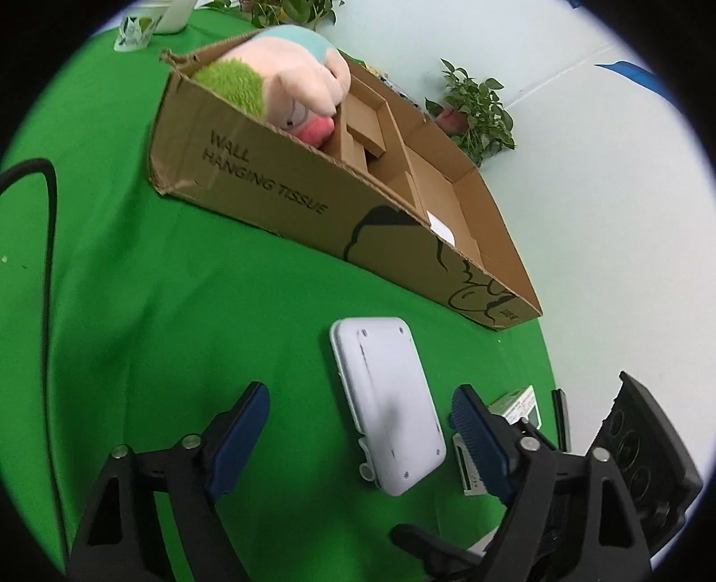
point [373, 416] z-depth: 0.144 m.
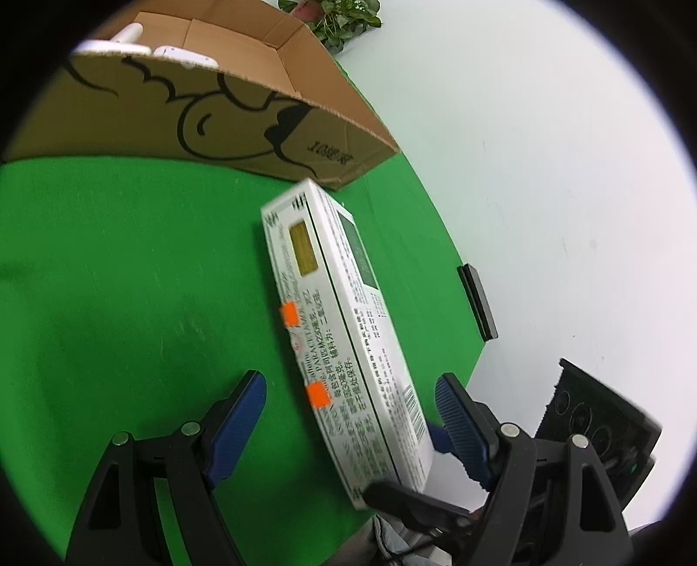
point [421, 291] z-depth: 0.300 m.
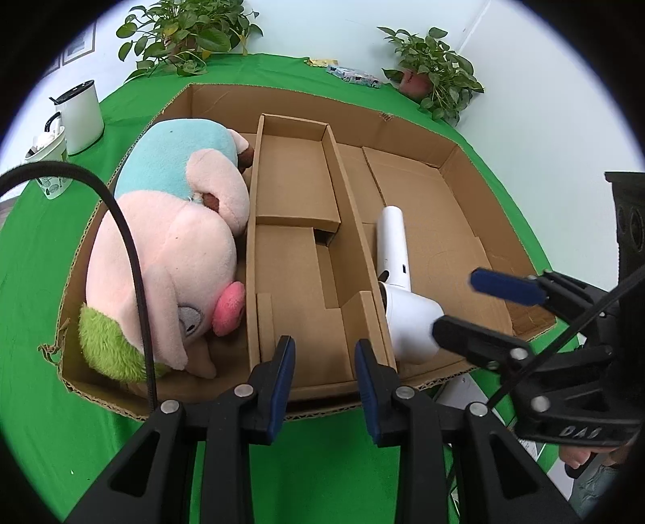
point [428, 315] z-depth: 0.166 m.
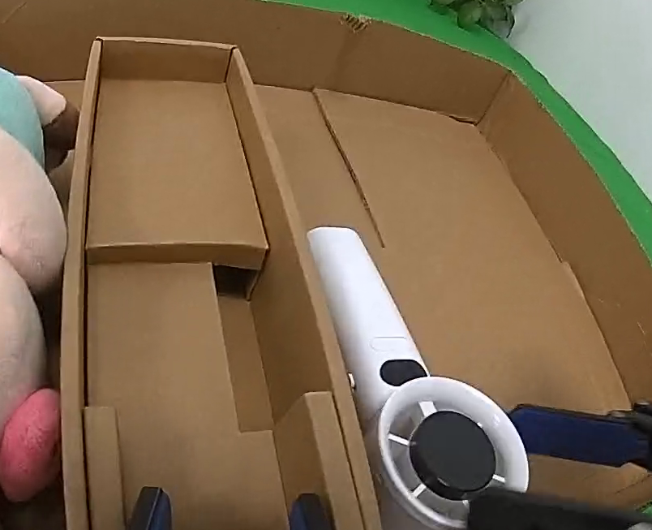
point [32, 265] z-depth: 0.125 m.
